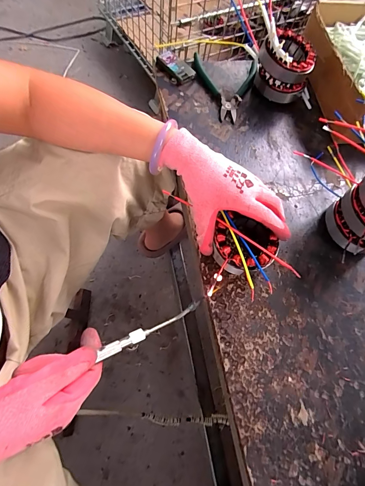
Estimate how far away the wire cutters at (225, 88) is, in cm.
51.4
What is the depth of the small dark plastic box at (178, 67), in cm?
51.9
